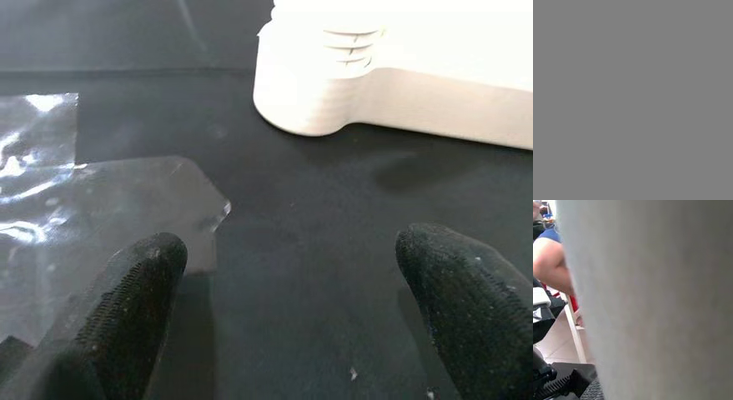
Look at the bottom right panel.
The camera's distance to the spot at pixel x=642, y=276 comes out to 4.6 cm.
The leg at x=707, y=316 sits 4.5 cm from the camera.
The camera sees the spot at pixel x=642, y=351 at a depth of 5.1 cm.
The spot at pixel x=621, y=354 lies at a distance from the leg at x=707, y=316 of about 2.0 cm.
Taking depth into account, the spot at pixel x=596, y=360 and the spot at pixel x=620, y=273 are 2.4 cm apart.
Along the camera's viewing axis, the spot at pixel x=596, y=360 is 6.2 cm out.
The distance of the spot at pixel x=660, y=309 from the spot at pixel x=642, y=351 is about 1.0 cm.
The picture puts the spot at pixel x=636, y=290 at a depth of 4.8 cm.
